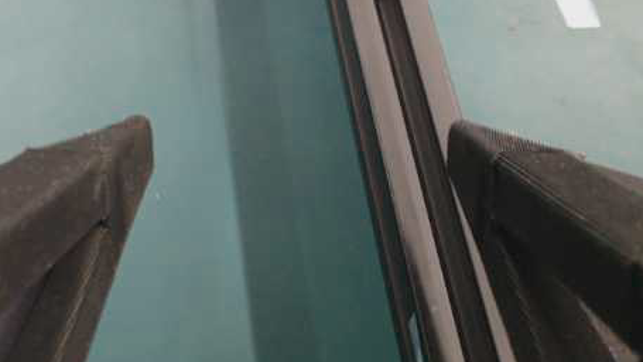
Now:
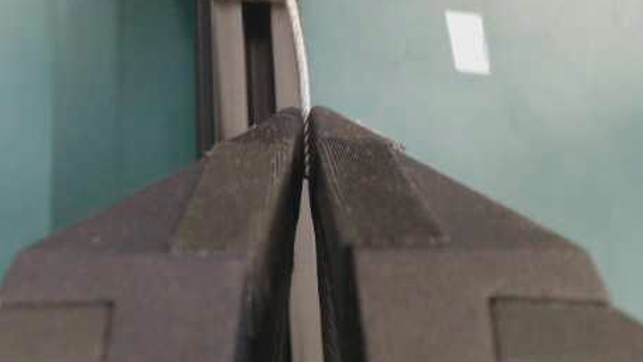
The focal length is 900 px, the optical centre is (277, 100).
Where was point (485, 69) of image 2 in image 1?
[596, 25]
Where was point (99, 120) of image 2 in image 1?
[254, 101]
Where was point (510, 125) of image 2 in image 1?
[631, 67]
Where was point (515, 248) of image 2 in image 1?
on the gripper
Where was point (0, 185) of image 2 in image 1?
moved
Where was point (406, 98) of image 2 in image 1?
[527, 56]
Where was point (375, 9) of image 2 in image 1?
out of view
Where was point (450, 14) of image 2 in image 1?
out of view
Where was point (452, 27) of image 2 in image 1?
out of view
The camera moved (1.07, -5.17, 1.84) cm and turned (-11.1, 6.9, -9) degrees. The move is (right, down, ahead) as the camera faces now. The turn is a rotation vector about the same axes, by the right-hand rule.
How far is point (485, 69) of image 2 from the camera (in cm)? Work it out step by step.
Match in image 1: (596, 25)
Lens distortion: small
Without the rotation = (596, 25) rotated by (11.1, -6.9, 9) degrees = (507, -106)
Disparity in y = -106 - 69 = -175 px
Pixels from centre = -106 - 100 = -206 px
Depth = (focal length × move down - pixels from centre × move ahead) / disparity = (900 × (-5.17) - (-206) × 1.84) / (-175) = (-4653 - (-379.04)) / (-175) = -4273.96 / (-175) = 24.4 cm
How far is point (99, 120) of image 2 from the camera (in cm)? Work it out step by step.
Match in image 1: (254, 101)
Lens distortion: small
Without the rotation = (254, 101) rotated by (11.1, -6.9, 9) degrees = (157, -88)
Disparity in y = -88 - 120 = -208 px
Pixels from centre = -88 - 100 = -188 px
Depth = (focal length × move down - pixels from centre × move ahead) / disparity = (900 × (-5.17) - (-188) × 1.84) / (-208) = (-4653 - (-345.92)) / (-208) = -4307.08 / (-208) = 20.7 cm
